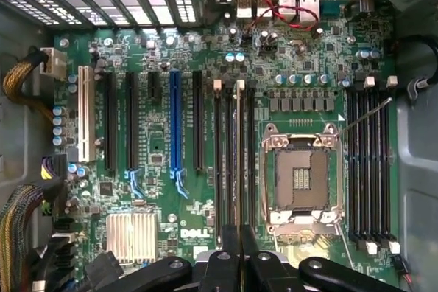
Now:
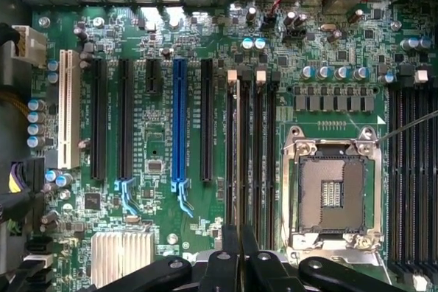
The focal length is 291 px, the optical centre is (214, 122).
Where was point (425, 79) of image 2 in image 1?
[373, 83]
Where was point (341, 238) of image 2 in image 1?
[310, 214]
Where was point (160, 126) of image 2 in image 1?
[160, 126]
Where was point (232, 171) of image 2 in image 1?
[219, 161]
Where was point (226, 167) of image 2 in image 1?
[214, 158]
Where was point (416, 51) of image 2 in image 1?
[368, 61]
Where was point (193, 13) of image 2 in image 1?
[186, 33]
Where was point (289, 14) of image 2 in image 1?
[263, 33]
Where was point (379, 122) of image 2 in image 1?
[339, 119]
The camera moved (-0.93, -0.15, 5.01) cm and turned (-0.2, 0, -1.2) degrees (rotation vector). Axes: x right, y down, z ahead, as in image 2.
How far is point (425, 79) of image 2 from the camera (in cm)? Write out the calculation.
Same point in image 1: (373, 83)
Lens distortion: small
With the camera's turn undone = (373, 83) rotated by (0.2, 0, 1.2) degrees = (374, 85)
Shift in x = 374 − 425 = -51 px
Pixels from centre = 374 − 214 = 160 px
Depth = (focal length × move right − pixels from centre × move ahead) ÷ shift = (291 × (-0.93) − 160 × 5.01) ÷ (-51) = (-270.63 − 801.6) ÷ (-51) = -1072.23 ÷ (-51) = 21.0 cm
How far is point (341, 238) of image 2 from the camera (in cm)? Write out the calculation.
Same point in image 1: (310, 214)
Lens distortion: small
With the camera's turn undone = (310, 214) rotated by (0.2, 0, 1.2) degrees = (308, 215)
Shift in x = 308 − 341 = -33 px
Pixels from centre = 308 − 214 = 94 px
Depth = (focal length × move right − pixels from centre × move ahead) ÷ shift = (291 × (-0.93) − 94 × 5.01) ÷ (-33) = (-270.63 − 470.94) ÷ (-33) = -741.57 ÷ (-33) = 22.5 cm
